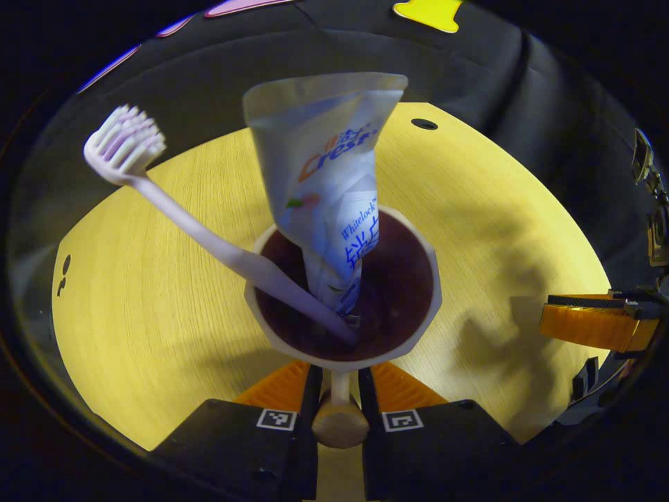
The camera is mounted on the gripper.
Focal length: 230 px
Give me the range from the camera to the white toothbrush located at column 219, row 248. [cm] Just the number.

6

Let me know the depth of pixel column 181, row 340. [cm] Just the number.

17

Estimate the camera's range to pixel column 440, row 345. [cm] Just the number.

16

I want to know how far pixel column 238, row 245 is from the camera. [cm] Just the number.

21

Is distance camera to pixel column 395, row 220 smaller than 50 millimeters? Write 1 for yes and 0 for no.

0

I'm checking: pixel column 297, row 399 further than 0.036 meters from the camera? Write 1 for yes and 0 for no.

1

